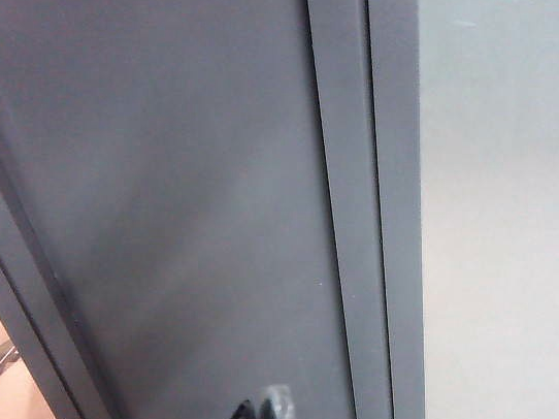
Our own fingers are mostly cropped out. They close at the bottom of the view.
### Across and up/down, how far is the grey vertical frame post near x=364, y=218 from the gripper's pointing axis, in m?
right 0.044 m / down 0.071 m

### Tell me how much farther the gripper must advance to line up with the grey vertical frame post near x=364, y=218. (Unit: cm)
about 19.7 cm

